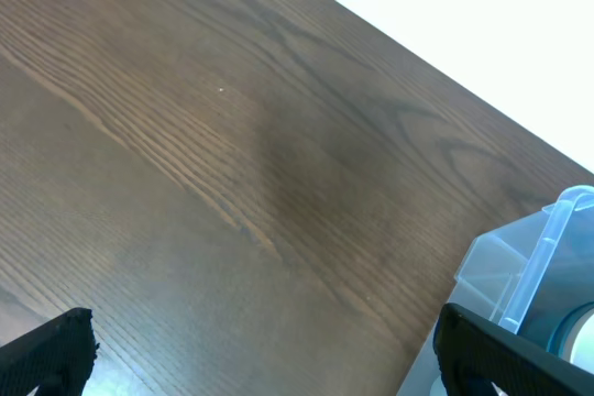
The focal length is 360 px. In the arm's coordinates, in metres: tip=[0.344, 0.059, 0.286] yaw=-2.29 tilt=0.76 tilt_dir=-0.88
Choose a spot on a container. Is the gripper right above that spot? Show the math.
Container: pixel (532, 273)
Spot straight below the gripper: (213, 310)
Offset right in the picture ≈ 0.252 m
Offset up in the picture ≈ 0.031 m
Picture right, in the arm's axes = (cos(yaw), sin(yaw)) = (cos(-2.29), sin(-2.29)) = (-0.659, -0.752)
Picture up, in the arm's axes = (-sin(yaw), cos(yaw)) = (0.752, -0.659)
Move = offset right × picture right + offset up × picture up = 0.252 × (-0.659, -0.752) + 0.031 × (0.752, -0.659) = (-0.143, -0.210) m
Goal = tip + move = (0.344, 0.059) + (-0.143, -0.210) = (0.201, -0.151) m
Distance to move = √((-0.143)² + (-0.210)²) = 0.254 m
Lined up (within 0.02 m)? 0.254 ≥ 0.02, so no
